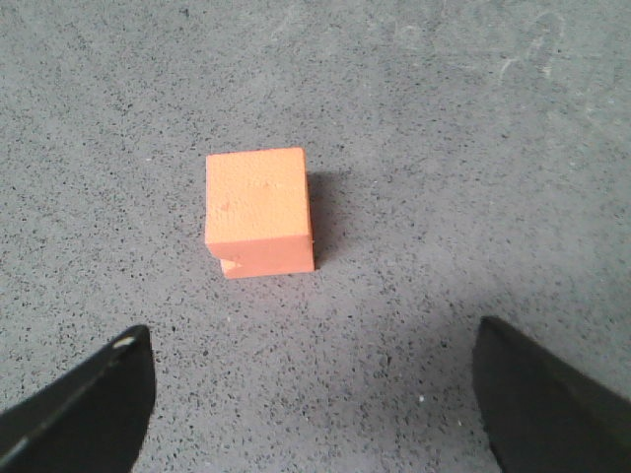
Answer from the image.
**nearer the camera? the orange cube or the spot at 276,120
Answer in a sentence.**
The orange cube is nearer.

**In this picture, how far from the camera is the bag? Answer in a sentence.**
I don't see the bag anywhere in the frame.

